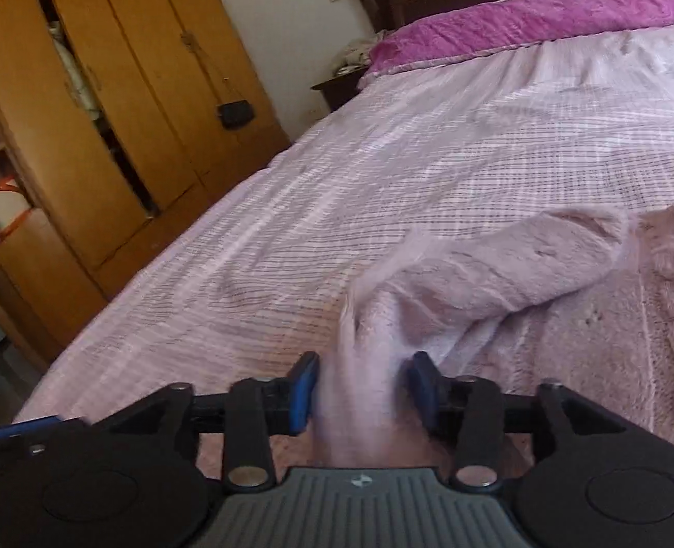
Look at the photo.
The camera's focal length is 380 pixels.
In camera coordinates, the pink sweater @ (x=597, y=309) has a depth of 117 millimeters.
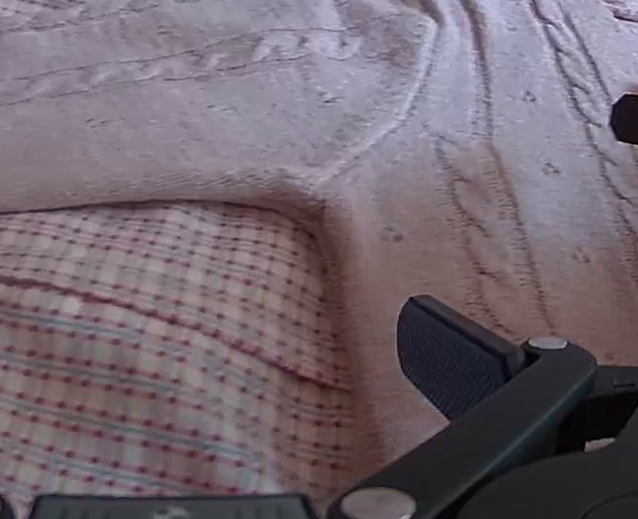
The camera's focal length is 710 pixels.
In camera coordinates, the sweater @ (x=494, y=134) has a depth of 301 millimeters.
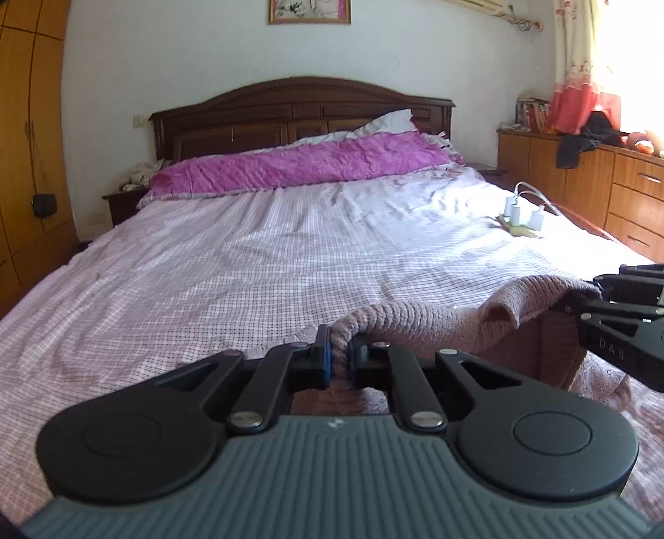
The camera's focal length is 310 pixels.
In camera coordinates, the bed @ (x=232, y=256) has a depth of 649 millimeters.
